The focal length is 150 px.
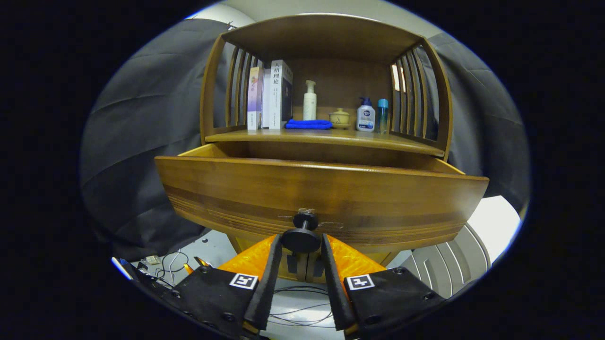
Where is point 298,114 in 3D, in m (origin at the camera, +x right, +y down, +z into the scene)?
(-0.031, -0.278, 0.568)

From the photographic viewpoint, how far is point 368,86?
479 millimetres

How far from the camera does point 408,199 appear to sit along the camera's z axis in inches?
5.84

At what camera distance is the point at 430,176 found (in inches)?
5.26

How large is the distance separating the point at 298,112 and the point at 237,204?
50.9cm

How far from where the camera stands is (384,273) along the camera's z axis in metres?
0.06

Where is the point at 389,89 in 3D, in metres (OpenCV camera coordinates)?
(0.333, -0.399, 0.462)

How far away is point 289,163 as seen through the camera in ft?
0.50

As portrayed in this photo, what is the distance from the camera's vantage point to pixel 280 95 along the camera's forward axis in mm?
387

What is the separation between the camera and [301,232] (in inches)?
5.13

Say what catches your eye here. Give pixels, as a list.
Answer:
- pale grey floor (302,307)

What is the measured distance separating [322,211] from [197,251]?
982 mm

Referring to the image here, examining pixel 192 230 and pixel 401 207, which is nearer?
pixel 401 207

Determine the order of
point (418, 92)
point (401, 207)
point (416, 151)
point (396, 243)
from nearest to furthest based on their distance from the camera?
point (401, 207), point (396, 243), point (416, 151), point (418, 92)

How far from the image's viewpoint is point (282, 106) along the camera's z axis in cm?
42.6

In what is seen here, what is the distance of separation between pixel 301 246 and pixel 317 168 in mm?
89

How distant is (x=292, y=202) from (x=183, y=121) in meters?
0.93

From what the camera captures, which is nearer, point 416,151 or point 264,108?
point 416,151
